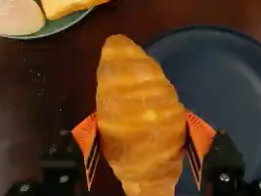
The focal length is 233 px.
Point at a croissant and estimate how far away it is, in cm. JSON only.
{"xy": [140, 122], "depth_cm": 15.3}
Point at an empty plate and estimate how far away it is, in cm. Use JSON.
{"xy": [246, 97], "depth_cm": 32.2}
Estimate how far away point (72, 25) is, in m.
0.335
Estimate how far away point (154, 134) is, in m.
0.154
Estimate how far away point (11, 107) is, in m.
0.332
